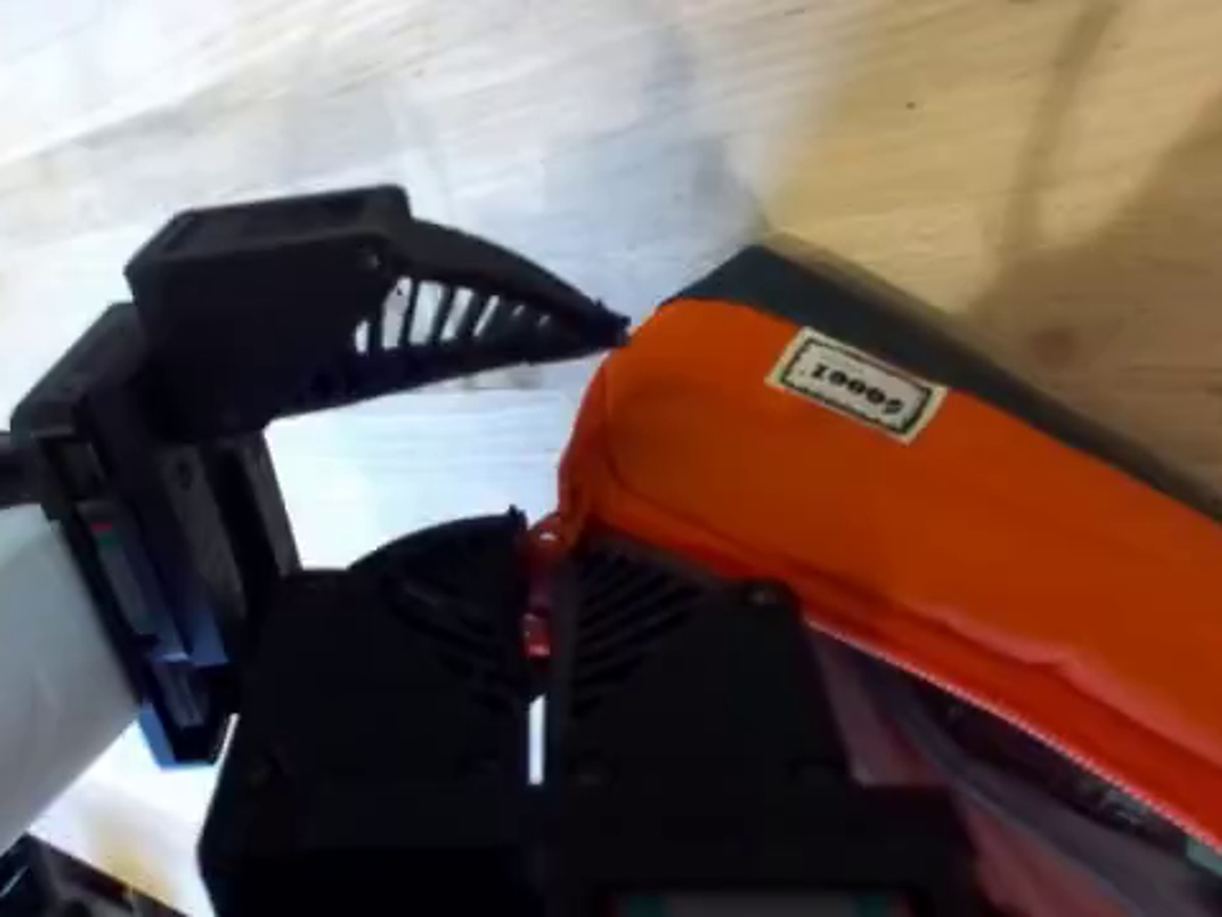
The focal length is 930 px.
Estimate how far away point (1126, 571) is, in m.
0.205
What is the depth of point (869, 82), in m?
0.248
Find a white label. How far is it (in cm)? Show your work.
Position in the image: (833, 373)
Endpoints: (783, 354), (930, 418)
Span in the image = √((930 - 783)² + (418 - 354)²) = 160 px
True span ≈ 3.8 cm
Distance = focal length · true span / span in the image = 930 · 3.8 / 160 = 22.1 cm
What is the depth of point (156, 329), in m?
0.177
